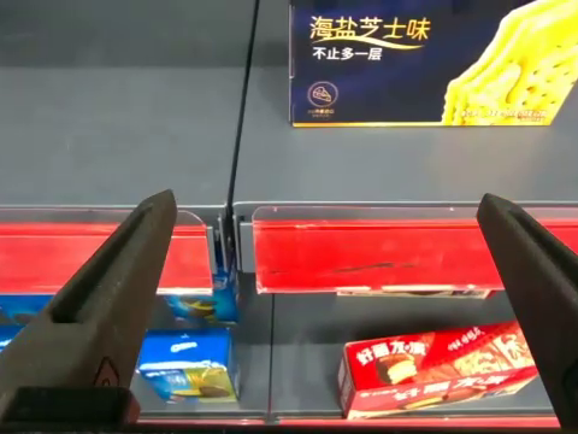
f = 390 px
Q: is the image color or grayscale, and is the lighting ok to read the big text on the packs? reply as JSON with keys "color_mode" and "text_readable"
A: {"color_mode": "color", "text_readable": true}
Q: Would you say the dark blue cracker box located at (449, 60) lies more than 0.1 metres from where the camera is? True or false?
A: True.
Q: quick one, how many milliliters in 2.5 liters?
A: 2500 mL
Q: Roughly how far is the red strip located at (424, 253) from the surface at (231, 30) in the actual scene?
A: Approximately 0.235 metres.
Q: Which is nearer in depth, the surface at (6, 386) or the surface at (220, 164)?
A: The surface at (6, 386).
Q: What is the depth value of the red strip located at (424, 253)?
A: Approximately 0.207 metres.
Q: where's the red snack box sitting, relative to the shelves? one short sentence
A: The red snack box is on the lower shelf, below the red strip on the right.
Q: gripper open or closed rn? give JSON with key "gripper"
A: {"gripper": "open"}
